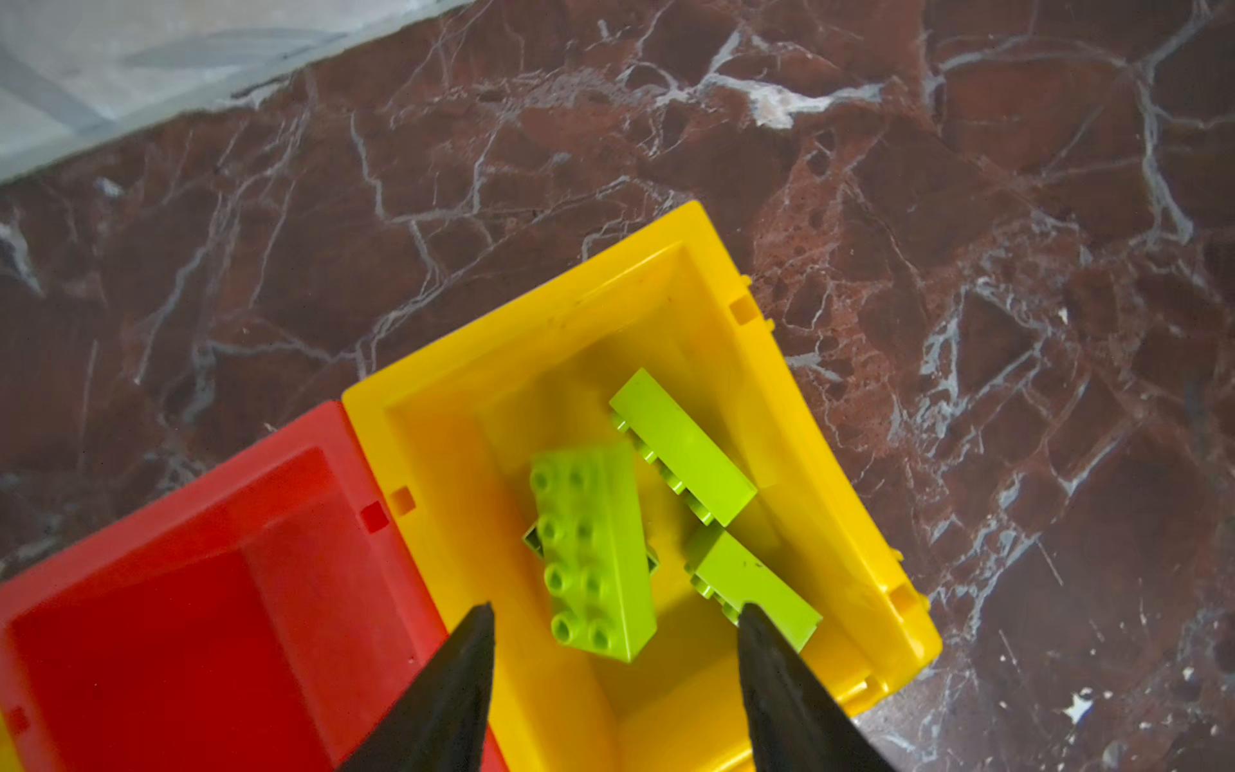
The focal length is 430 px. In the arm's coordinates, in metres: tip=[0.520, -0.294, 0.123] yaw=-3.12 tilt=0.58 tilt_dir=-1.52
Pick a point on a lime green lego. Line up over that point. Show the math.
Lime green lego: at (595, 547)
Spot straight below the gripper: (613, 560)
Offset right in the image ≈ -0.006 m
Offset up in the image ≈ 0.004 m
Image right, in the arm's axes = (cos(yaw), sin(yaw)) = (cos(-3.12), sin(-3.12)) = (-1.000, -0.022)
Image up, in the arm's axes = (-sin(yaw), cos(yaw)) = (0.022, -1.000)
Move = offset right × image right + offset up × image up = -0.006 × (-1.000, -0.022) + 0.004 × (0.022, -1.000) = (0.006, -0.004) m
Goal = tip + move = (0.520, -0.294) + (0.006, -0.004) = (0.526, -0.298) m
Length of the move = √(0.006² + (-0.004)²) = 0.007 m
Lined up before the move (within 0.02 m)? 0.007 < 0.02, so yes
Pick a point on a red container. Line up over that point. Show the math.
Red container: at (200, 602)
Spot straight below the gripper: (613, 560)
Offset right in the image ≈ -0.170 m
Offset up in the image ≈ -0.021 m
Image right, in the arm's axes = (cos(yaw), sin(yaw)) = (cos(-3.12), sin(-3.12)) = (-1.000, -0.022)
Image up, in the arm's axes = (-sin(yaw), cos(yaw)) = (0.022, -1.000)
Move = offset right × image right + offset up × image up = -0.170 × (-1.000, -0.022) + (-0.021) × (0.022, -1.000) = (0.170, 0.025) m
Goal = tip + move = (0.520, -0.294) + (0.170, 0.025) = (0.690, -0.269) m
Length of the move = √(0.170² + 0.025²) = 0.172 m
Lined up before the move (within 0.02 m)? 0.172 ≥ 0.02, so no
